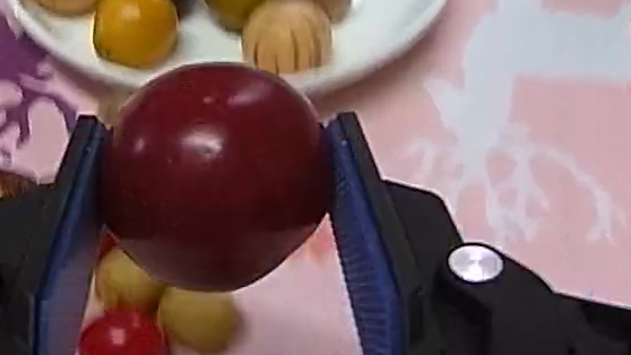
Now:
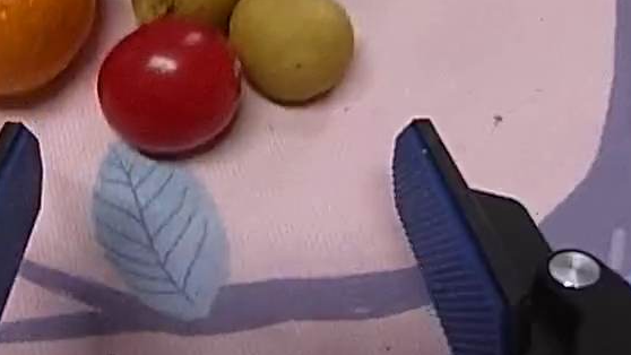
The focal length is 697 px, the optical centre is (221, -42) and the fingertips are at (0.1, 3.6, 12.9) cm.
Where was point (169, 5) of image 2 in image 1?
[119, 298]
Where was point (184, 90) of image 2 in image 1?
[131, 351]
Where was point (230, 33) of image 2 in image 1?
[158, 316]
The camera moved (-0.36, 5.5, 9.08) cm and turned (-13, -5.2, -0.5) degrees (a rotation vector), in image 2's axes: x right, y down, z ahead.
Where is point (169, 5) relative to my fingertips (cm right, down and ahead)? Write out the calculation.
Same point in image 1: (119, 298)
Lens distortion: too large to triangulate
Depth by eye ≈ 15.7 cm
Right of the camera = (x − centre x) × depth / focal length = (169 − 221) × 15.7 / 697 = -1.2 cm
Down from the camera = (y − centre y) × depth / focal length = (5 − (-42)) × 15.7 / 697 = 1.1 cm
Offset = (right, down, depth) − fingertips = (-1.2, 1.1, 15.7) − (0.1, 3.6, 12.9) = (-1.3, -2.5, 2.8) cm
Would the fingertips close on that exact spot? no
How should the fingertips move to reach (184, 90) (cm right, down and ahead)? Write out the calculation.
Same point in image 1: (131, 351)
Lens distortion: too large to triangulate
Depth by eye ≈ 14.0 cm
Right of the camera = (x − centre x) × depth / focal length = (184 − 221) × 14.0 / 697 = -0.7 cm
Down from the camera = (y − centre y) × depth / focal length = (90 − (-42)) × 14.0 / 697 = 2.7 cm
Offset = (right, down, depth) − fingertips = (-0.7, 2.7, 14.0) − (0.1, 3.6, 12.9) = (-0.8, -0.9, 1.1) cm
Would the fingertips close on that exact spot? maybe
